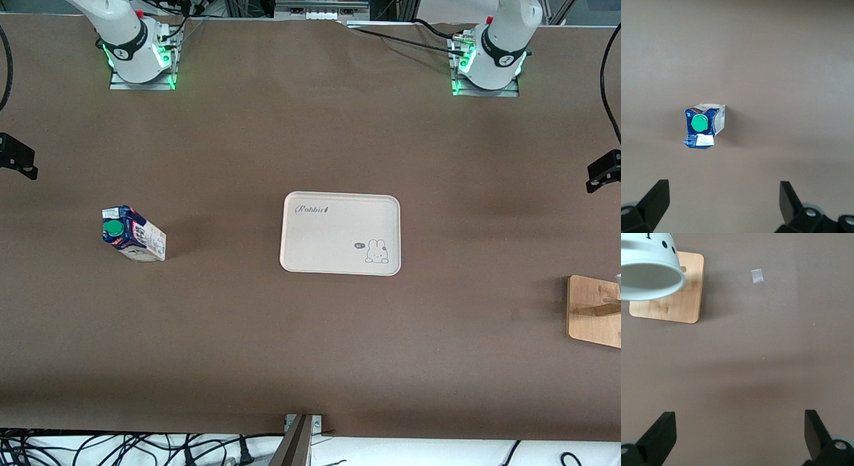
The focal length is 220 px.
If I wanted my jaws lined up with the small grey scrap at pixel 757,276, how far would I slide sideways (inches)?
Right: 0.6 inches
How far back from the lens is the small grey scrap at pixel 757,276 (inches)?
Around 19.9 inches
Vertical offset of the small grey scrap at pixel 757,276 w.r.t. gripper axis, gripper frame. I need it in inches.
Up: 6.4 inches
